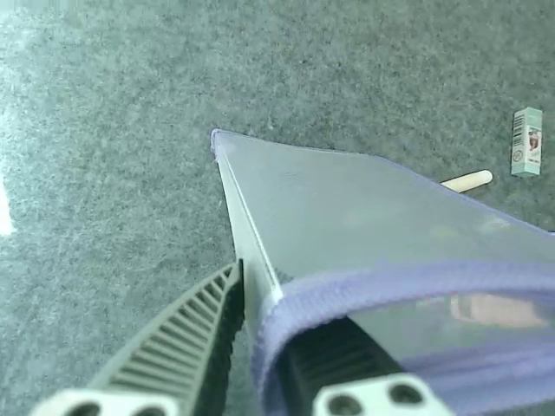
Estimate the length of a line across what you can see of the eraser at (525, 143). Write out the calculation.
Real span ≈ 5.1 cm
Edges: (525, 174), (527, 107)
Apparent span = √((527 − 525)² + (174 − 107)²) = 67 px
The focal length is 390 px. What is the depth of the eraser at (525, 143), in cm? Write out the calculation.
Depth = focal length × real span ÷ apparent span = 390 × 5.1 ÷ 67 = 29.7 cm
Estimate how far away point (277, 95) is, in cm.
25.9
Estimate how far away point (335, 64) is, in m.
0.27
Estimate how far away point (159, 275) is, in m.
0.25
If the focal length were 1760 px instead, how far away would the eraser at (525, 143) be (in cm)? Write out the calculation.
Depth = focal length × real span ÷ apparent span = 1760 × 5.1 ÷ 67 = 134.0 cm
